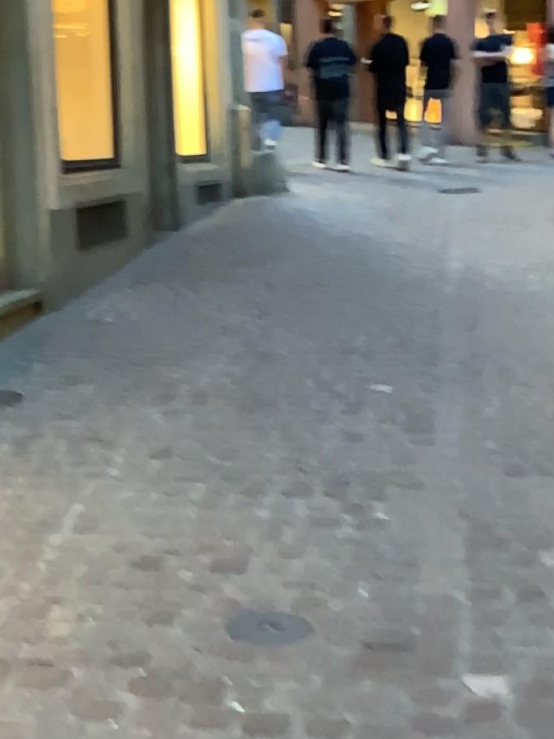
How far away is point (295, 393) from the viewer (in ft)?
16.1

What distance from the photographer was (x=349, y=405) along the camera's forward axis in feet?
15.5

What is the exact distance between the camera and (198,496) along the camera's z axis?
3784 mm

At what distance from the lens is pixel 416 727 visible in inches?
97.0

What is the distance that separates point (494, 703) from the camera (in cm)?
255

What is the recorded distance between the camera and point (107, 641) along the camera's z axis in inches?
111

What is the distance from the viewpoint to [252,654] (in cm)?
277

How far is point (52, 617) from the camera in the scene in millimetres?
2944
